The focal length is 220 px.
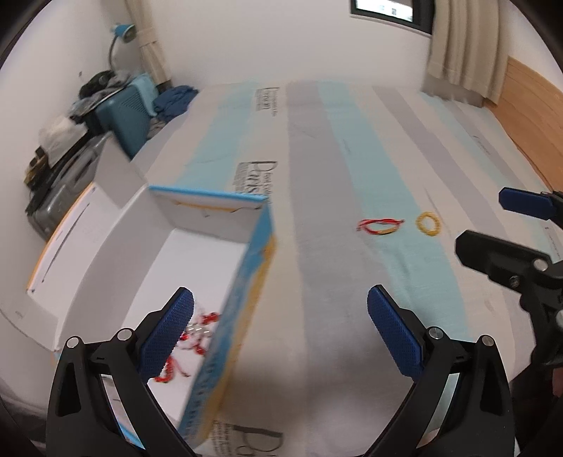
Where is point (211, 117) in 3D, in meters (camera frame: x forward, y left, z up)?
(0.764, 0.279, 0.462)

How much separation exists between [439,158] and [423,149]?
65 mm

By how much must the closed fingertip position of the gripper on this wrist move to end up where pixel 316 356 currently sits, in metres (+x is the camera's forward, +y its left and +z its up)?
(0.128, -0.050, -0.137)

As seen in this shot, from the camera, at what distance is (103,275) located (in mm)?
254

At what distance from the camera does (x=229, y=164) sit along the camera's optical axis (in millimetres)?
556

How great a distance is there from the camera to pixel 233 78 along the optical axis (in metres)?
0.907

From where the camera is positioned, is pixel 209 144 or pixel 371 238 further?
pixel 209 144

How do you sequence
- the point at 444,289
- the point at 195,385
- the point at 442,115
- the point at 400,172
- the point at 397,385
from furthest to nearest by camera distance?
the point at 442,115, the point at 400,172, the point at 444,289, the point at 397,385, the point at 195,385

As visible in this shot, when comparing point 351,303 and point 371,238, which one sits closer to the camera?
point 351,303

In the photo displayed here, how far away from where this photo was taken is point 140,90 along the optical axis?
676mm

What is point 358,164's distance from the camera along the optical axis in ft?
1.722

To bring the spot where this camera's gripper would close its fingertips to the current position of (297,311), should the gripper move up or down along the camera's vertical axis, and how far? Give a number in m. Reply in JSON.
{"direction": "down", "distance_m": 0.083}

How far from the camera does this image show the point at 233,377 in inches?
9.56

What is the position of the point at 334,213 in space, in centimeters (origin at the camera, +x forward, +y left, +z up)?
(41.9, -10.8, 3.5)

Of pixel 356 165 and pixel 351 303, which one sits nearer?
pixel 351 303

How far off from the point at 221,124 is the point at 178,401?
819mm

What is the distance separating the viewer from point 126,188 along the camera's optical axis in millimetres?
362

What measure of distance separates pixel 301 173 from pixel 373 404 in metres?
0.492

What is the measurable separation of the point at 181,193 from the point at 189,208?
0.033 m

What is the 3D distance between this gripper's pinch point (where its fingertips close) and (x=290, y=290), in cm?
20.1

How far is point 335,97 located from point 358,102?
0.341ft

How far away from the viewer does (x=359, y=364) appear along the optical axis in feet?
0.803

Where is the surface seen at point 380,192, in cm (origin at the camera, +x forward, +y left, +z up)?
(45.5, -23.1, 9.0)

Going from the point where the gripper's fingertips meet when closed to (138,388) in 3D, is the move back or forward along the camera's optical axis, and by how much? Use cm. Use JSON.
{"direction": "back", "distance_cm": 9.2}

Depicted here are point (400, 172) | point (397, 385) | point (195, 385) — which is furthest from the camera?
point (400, 172)

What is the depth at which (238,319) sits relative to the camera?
9.40 inches

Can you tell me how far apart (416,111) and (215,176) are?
36.34 inches
